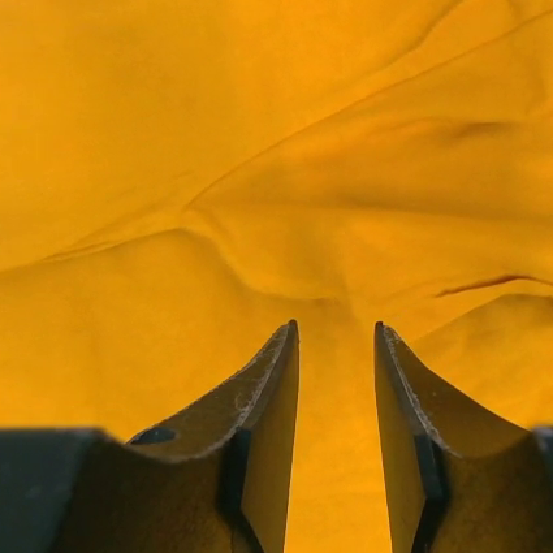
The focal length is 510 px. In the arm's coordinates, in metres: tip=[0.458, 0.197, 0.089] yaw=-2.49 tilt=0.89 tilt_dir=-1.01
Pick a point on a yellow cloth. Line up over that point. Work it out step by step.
Yellow cloth: at (193, 151)
Spot straight below the gripper: (320, 319)
Error right in the picture ≈ -0.051 m
Error up in the picture ≈ 0.069 m
Picture right, in the arm's axes = (cos(yaw), sin(yaw)) = (cos(-2.49), sin(-2.49)) = (-0.795, -0.606)
Picture up, in the arm's axes = (-sin(yaw), cos(yaw)) = (0.606, -0.795)
Move = error right · picture right + error up · picture up = -0.051 · (-0.795, -0.606) + 0.069 · (0.606, -0.795) = (0.082, -0.024) m
Goal = tip + move = (0.458, 0.197) + (0.082, -0.024) = (0.540, 0.173) m
Length of the move = √(0.082² + (-0.024)²) = 0.085 m
Lined up to begin with (within 0.02 m)? 0.085 ≥ 0.02, so no
